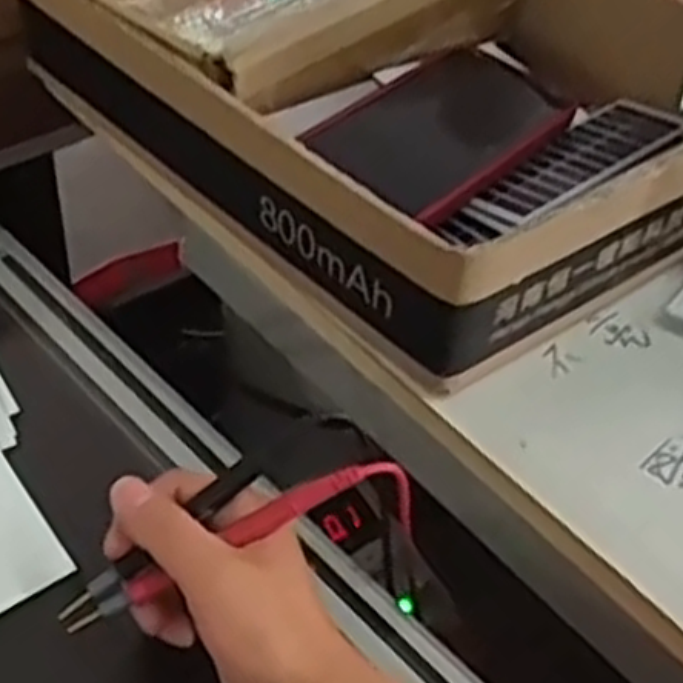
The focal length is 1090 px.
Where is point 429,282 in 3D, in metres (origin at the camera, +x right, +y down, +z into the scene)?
(0.034, -0.022, 0.449)

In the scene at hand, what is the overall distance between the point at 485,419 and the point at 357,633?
0.347 ft

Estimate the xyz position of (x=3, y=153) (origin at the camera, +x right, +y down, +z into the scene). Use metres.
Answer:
(-0.212, -0.118, 0.681)

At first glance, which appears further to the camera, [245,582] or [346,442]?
[346,442]

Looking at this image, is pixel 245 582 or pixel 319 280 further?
pixel 319 280

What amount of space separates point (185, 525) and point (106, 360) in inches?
7.96

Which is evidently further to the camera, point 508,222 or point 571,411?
point 508,222

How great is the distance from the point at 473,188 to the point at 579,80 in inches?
5.68

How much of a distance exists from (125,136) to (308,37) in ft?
0.39

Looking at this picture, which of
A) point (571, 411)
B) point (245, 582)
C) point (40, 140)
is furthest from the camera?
point (40, 140)

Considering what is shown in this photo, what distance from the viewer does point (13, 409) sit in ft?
1.75

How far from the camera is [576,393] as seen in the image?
48.9cm

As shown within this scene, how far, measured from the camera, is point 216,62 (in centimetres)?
53.5

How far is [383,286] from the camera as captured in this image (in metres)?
0.48

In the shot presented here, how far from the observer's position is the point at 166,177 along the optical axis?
58.7 cm

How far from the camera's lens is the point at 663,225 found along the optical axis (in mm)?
516

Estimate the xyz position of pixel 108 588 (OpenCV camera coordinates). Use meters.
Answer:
(-0.091, 0.096, 0.409)

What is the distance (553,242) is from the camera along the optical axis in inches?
18.14

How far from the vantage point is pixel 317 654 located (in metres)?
0.39

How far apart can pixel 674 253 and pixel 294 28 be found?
0.21 metres

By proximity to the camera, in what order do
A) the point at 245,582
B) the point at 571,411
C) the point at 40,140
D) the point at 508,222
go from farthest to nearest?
1. the point at 40,140
2. the point at 508,222
3. the point at 571,411
4. the point at 245,582

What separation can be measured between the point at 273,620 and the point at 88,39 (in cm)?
33.8

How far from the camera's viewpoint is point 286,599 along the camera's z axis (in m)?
0.39
